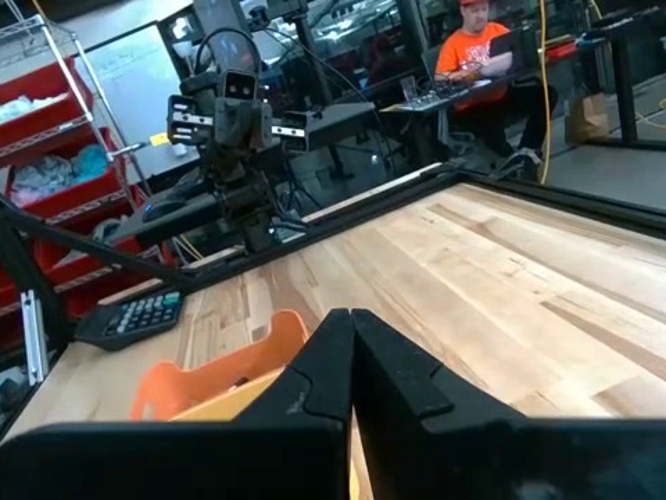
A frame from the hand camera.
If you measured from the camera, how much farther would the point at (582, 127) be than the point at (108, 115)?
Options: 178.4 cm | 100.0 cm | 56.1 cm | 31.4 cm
56.1 cm
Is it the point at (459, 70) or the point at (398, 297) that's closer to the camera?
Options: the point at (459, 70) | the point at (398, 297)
the point at (398, 297)
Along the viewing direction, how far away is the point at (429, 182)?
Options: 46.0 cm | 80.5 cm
80.5 cm
